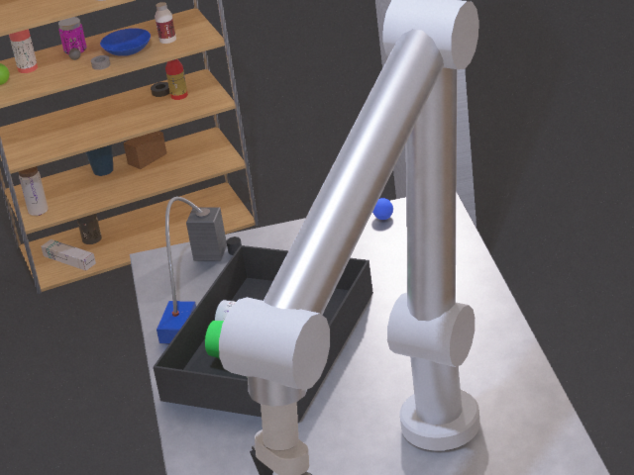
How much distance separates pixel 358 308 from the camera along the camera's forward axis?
277.9 centimetres

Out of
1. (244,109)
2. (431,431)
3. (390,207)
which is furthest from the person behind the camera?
(244,109)

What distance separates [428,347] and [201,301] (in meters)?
0.556

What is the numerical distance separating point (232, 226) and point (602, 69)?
1.487 meters

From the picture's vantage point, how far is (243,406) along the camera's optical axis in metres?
2.587

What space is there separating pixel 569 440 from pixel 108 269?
94.85 inches

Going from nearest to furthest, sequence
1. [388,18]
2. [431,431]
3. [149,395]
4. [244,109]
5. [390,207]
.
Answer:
[388,18]
[431,431]
[390,207]
[149,395]
[244,109]

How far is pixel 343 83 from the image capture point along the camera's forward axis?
17.894 feet

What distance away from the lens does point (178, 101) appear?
4.566 metres

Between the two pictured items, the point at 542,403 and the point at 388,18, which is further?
the point at 542,403

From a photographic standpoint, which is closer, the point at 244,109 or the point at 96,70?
the point at 96,70

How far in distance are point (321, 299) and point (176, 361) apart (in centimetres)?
78.3

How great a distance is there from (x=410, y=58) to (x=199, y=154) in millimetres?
2611

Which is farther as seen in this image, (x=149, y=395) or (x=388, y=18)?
(x=149, y=395)

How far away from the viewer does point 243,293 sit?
2.894 metres

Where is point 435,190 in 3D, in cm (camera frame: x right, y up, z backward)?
(17.5, 7.0, -226.9)

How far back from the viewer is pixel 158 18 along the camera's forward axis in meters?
4.391

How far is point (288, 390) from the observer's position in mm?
1938

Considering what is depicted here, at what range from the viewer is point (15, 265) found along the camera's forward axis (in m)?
4.699

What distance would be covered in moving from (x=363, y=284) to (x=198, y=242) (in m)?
0.378

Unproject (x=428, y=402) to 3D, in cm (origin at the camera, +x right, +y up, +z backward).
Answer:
(17.8, -26.3, -244.0)

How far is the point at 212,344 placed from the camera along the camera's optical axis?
267.4cm

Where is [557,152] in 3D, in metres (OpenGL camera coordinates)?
(0.765, 0.270, -4.879)
